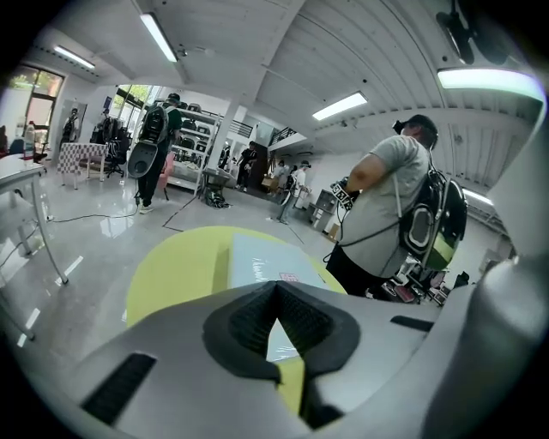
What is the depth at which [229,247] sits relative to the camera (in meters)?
0.393

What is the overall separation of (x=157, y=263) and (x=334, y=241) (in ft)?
12.272

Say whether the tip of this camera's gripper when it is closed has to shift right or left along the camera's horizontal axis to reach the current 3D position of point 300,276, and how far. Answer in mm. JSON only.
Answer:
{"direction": "right", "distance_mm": 57}

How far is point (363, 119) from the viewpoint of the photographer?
1.838m

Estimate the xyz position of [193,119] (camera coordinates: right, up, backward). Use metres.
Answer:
(-1.967, 2.427, -2.396)

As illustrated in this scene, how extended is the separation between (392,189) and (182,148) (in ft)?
11.510

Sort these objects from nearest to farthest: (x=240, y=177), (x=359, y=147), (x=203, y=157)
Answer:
(x=203, y=157) < (x=359, y=147) < (x=240, y=177)

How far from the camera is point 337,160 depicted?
3844 millimetres

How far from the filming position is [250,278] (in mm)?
236

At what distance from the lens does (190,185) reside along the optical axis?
108.53 inches

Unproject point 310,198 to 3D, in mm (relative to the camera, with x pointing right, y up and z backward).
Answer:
(1367, 737, -4625)

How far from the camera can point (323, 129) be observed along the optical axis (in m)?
2.994

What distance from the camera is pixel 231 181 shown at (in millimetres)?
3613

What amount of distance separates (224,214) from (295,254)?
91.22 inches

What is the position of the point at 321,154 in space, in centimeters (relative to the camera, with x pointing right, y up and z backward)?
(183.5, 247.3, -454.3)

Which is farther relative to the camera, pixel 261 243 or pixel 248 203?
pixel 248 203

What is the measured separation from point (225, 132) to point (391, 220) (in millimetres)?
3673

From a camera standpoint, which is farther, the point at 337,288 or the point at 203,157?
the point at 203,157

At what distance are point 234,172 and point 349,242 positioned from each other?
5.385 m

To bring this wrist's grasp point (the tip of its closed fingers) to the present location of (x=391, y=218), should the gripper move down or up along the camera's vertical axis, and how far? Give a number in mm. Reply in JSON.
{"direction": "up", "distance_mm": 54}

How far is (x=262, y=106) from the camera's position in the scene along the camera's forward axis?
2802 mm

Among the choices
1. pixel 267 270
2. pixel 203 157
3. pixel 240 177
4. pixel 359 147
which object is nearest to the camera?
pixel 267 270

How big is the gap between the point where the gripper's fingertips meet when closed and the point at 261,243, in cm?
27.3

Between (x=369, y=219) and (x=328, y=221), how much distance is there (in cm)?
354.5

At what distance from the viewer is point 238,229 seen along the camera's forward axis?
1.745 ft

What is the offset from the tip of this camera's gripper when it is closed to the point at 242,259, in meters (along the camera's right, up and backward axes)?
(-0.079, -0.040, -0.171)

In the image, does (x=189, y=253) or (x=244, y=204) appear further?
(x=244, y=204)
